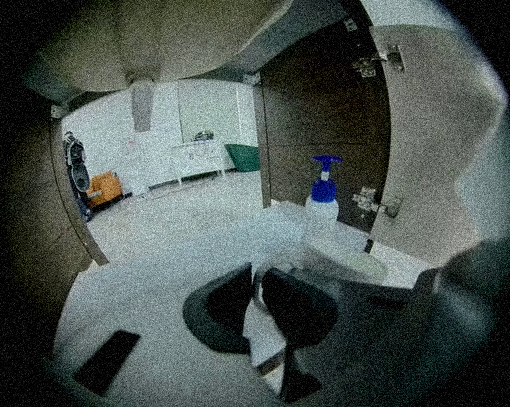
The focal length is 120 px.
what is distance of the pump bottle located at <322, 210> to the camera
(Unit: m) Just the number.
0.16
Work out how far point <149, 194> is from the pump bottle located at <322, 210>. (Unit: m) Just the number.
3.26
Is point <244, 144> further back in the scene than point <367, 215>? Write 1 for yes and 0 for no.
1
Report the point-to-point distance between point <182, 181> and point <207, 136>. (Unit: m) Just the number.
1.36
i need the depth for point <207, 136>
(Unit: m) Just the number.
2.78
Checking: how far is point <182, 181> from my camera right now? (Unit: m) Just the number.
2.93
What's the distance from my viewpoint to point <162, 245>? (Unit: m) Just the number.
0.63
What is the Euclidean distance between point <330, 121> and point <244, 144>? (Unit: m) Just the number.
3.38
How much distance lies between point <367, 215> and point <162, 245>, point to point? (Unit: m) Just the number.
0.97
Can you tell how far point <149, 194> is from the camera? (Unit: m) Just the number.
2.23
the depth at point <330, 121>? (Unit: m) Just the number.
0.23
